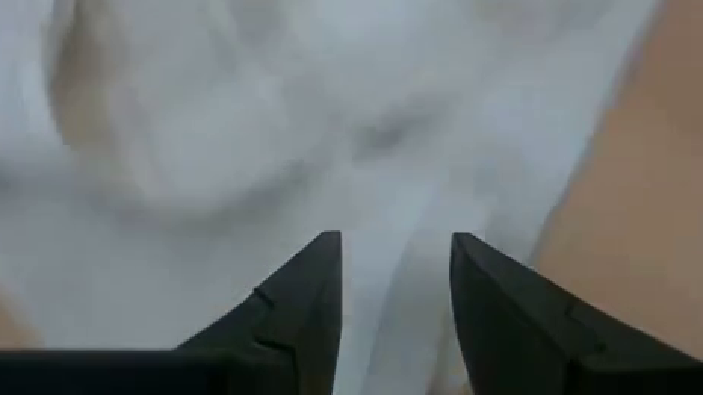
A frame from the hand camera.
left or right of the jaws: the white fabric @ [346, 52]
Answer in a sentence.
The white fabric @ [346, 52] is positioned to the gripper's left.
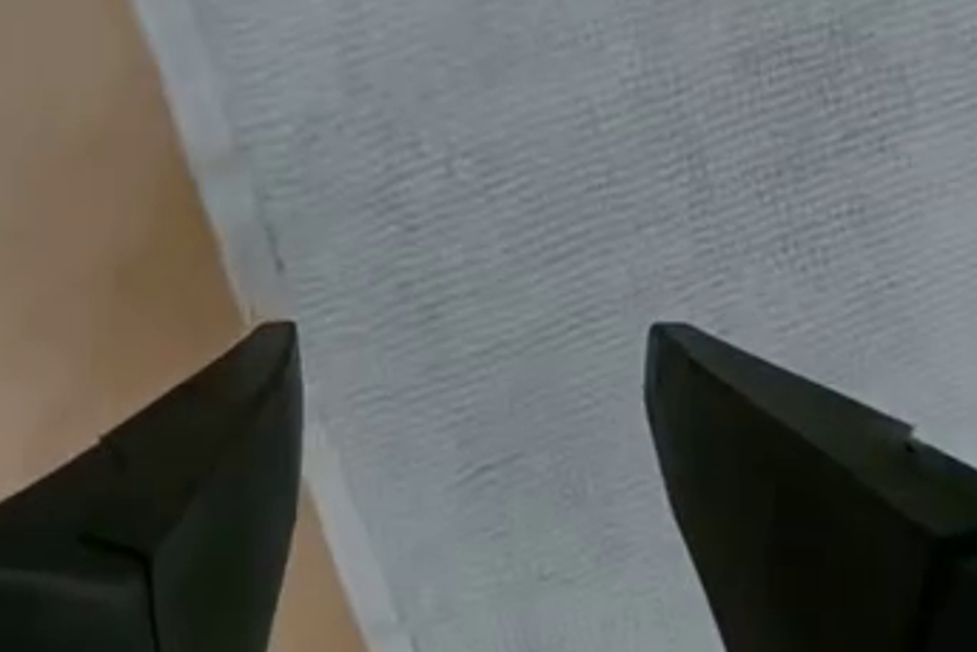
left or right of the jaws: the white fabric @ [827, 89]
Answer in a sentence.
The white fabric @ [827, 89] is positioned to the gripper's right.
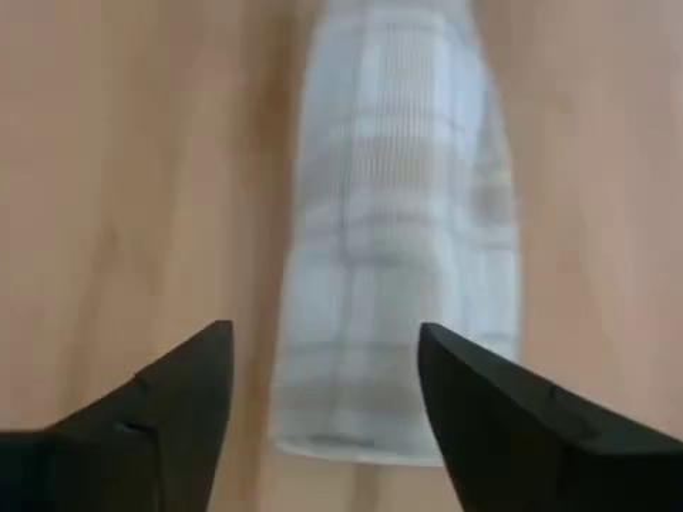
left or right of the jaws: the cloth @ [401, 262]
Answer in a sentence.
The cloth @ [401, 262] is positioned to the gripper's right.
